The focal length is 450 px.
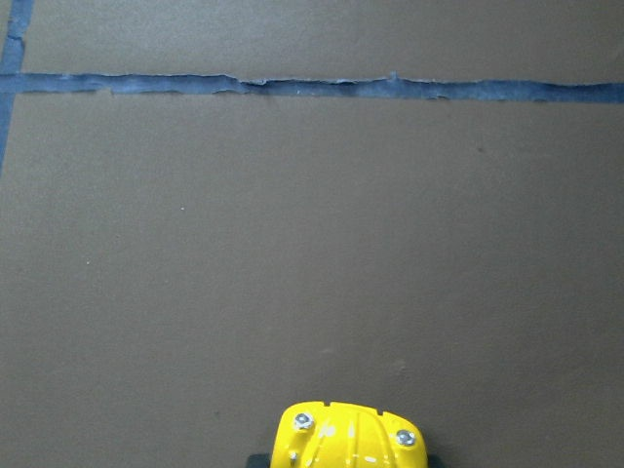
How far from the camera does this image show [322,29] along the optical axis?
200mm

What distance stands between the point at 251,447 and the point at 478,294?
0.333ft

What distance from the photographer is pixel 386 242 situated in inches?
7.03

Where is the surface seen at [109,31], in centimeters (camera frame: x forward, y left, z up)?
(20.3, 9.1, 9.2)

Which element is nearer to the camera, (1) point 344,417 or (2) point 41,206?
(1) point 344,417

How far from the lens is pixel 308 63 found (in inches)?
7.72

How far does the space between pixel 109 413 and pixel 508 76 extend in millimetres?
209

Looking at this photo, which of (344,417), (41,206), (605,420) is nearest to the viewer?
(344,417)

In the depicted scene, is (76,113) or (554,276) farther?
(76,113)

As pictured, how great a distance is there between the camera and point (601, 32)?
0.642ft

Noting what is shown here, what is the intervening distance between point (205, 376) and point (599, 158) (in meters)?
0.18

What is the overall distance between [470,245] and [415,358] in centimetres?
4.9

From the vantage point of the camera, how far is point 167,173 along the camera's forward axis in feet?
0.61

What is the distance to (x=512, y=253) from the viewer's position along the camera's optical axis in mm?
176

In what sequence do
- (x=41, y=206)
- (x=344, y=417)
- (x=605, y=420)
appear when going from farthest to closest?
(x=41, y=206), (x=605, y=420), (x=344, y=417)

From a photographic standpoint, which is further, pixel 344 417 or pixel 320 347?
pixel 320 347

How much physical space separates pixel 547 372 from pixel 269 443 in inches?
4.13

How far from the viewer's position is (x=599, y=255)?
17.5cm

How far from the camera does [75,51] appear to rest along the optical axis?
201 millimetres

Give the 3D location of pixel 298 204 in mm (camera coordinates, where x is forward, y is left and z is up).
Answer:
(183, 5, 13)

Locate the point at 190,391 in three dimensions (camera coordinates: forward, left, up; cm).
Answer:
(16.9, 4.5, -5.8)

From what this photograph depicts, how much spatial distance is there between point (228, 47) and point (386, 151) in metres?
0.08

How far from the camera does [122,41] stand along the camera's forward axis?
7.92 inches
